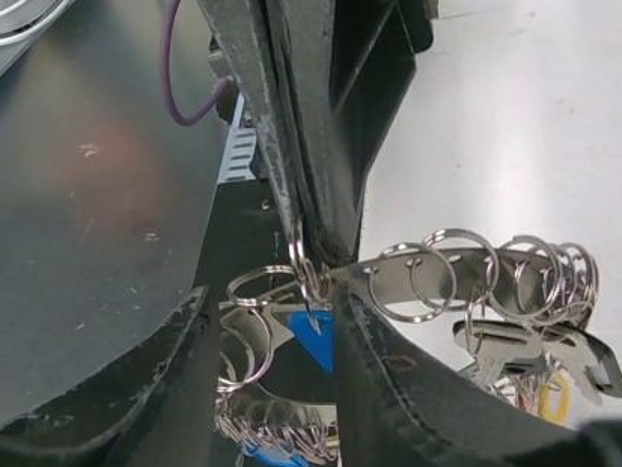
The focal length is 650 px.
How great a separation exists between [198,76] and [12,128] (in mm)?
218

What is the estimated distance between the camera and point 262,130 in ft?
0.54

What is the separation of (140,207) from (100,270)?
0.210 feet

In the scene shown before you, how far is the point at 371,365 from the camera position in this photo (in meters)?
0.10

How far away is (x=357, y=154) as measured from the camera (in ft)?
0.60

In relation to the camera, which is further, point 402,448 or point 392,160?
point 392,160

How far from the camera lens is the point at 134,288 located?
50.7 centimetres

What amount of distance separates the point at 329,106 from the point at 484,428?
107 millimetres

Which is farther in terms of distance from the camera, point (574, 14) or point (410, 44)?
point (574, 14)

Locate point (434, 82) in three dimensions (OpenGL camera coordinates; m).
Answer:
(0.096, 0.119, -0.514)

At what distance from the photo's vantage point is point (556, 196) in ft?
1.42

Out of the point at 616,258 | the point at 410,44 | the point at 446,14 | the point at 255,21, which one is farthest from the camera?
the point at 446,14

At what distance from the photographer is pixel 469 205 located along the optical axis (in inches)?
17.65

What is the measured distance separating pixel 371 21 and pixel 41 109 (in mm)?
572

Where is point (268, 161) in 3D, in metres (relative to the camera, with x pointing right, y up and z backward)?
(-0.011, 0.018, -0.167)

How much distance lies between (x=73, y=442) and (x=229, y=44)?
0.12m

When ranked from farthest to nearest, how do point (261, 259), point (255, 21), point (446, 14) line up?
point (446, 14), point (261, 259), point (255, 21)

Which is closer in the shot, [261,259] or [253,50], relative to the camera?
[253,50]

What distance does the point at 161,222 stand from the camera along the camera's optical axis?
0.53m

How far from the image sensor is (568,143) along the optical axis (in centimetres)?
44.8

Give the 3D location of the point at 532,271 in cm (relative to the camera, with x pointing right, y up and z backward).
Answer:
(6.1, -1.1, -18.3)

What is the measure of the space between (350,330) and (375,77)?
103 millimetres

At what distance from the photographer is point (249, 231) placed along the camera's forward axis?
500mm
